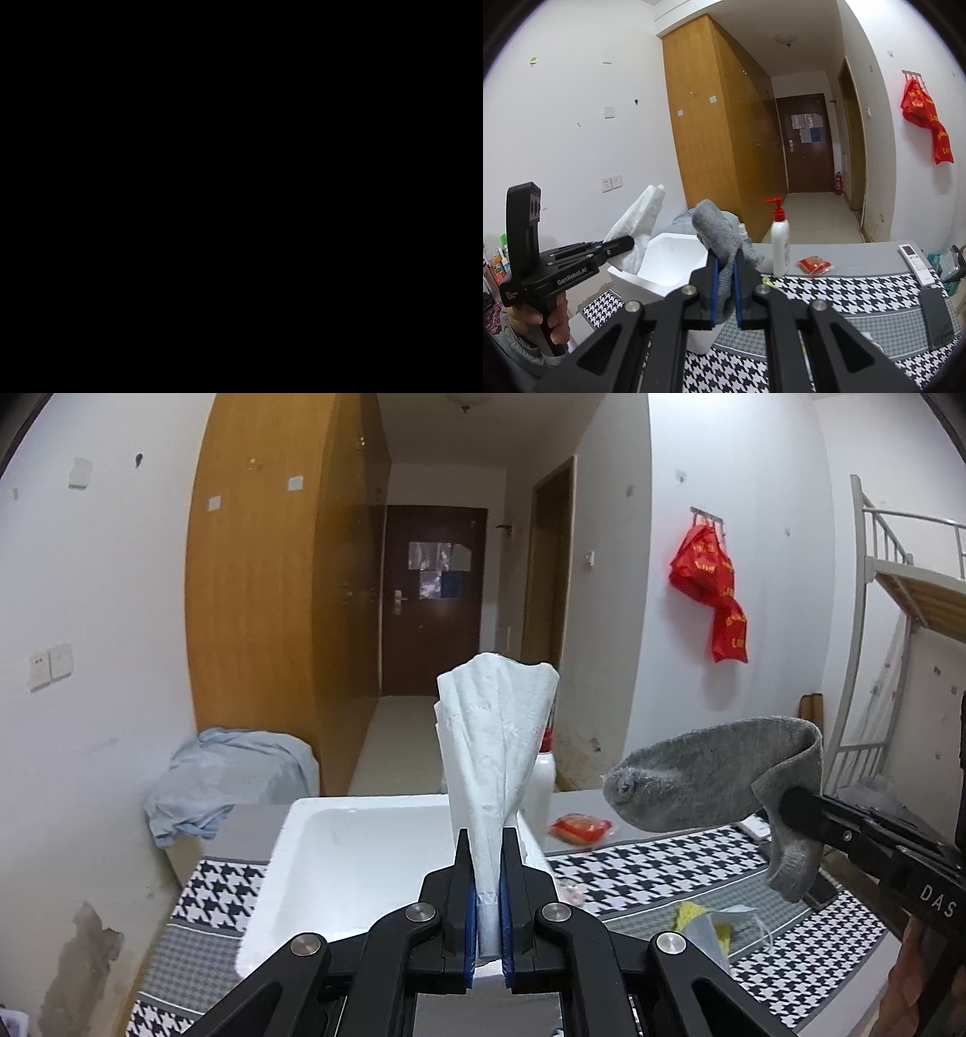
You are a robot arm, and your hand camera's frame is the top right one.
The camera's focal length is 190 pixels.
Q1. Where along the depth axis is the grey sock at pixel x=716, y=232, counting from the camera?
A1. 0.11 meters.

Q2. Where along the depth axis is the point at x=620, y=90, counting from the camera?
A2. 1.08 meters.

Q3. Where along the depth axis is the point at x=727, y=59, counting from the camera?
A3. 1.42 meters.

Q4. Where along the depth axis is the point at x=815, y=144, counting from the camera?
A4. 3.27 meters.

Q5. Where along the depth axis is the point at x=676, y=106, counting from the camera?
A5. 1.54 meters.

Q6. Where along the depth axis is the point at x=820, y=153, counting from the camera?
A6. 3.28 meters.

